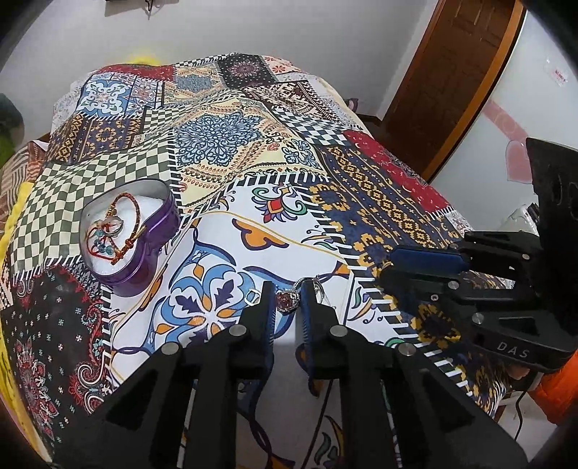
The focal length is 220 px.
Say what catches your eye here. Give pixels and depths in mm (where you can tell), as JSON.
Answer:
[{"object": "small silver ring", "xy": [252, 297]}, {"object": "red-stoned pendant", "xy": [287, 301], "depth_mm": 127}, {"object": "wooden door", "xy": [452, 72]}, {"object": "patchwork bedspread", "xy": [235, 152], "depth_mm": 240}, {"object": "red cord bracelet", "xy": [123, 224]}, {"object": "thin silver chain", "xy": [318, 285]}]

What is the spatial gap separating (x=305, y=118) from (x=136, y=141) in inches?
12.06

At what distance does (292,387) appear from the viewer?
0.294ft

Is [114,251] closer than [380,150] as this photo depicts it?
Yes

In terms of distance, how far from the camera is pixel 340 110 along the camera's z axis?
0.509m

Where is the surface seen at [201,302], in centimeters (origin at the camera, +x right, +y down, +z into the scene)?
(-5.2, 4.1, 12.0)

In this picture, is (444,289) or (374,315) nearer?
(444,289)

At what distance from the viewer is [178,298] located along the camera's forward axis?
120mm

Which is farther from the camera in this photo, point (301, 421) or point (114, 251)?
point (114, 251)

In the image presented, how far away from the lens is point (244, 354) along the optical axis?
0.070 metres

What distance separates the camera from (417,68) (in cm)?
129.4

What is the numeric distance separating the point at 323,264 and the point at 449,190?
121.7 cm

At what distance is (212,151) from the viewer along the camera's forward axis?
242 mm

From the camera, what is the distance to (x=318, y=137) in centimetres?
31.1

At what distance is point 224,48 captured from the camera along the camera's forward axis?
0.914 m

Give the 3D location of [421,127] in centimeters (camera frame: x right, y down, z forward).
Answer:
(110.7, -88.2, 147.4)

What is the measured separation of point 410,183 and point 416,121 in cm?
176.8

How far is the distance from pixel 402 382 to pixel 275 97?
1.769ft
